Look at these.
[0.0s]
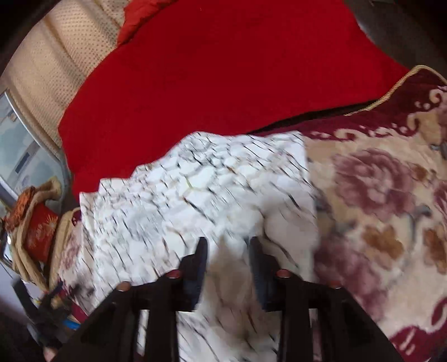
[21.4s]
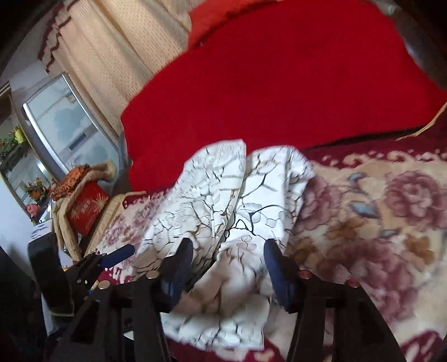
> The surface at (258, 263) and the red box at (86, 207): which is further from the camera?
the red box at (86, 207)
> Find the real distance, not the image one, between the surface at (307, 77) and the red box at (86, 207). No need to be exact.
about 116 centimetres
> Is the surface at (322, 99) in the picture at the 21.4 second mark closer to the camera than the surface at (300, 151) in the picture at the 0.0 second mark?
no
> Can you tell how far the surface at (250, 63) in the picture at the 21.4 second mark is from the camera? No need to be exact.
about 40 centimetres
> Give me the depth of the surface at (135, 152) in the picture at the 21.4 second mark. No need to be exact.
about 86 centimetres
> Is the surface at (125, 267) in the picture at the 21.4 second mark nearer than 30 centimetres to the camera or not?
no
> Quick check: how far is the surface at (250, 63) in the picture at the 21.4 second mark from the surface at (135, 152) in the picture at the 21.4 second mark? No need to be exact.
about 76 centimetres
